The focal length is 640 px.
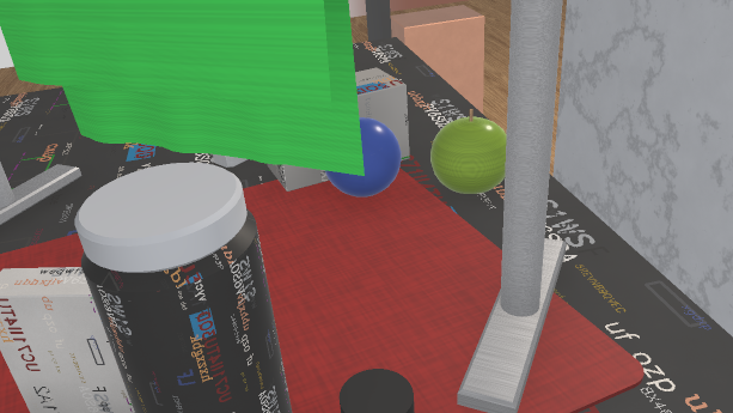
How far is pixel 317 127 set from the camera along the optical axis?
15.92 inches

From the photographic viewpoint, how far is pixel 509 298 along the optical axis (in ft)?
1.235

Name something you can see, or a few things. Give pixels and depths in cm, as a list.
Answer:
- cap (377, 410): 31.4 cm
- box (55, 344): 31.8 cm
- jar (191, 328): 23.8 cm

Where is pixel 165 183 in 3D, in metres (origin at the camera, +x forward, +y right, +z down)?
(0.257, -0.082, -0.009)

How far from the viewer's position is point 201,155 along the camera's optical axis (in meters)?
0.660

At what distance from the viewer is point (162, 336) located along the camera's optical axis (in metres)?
0.237

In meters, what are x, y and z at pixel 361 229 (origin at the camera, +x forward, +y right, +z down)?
(0.501, -0.004, 0.018)

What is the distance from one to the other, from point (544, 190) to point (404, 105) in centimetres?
25.8

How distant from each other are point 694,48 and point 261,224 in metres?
0.583

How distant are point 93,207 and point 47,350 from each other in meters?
0.122

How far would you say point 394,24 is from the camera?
2780mm

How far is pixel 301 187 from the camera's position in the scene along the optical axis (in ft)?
1.869

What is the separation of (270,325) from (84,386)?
0.428ft

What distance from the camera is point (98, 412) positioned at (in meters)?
0.342

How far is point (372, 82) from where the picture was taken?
0.581 metres
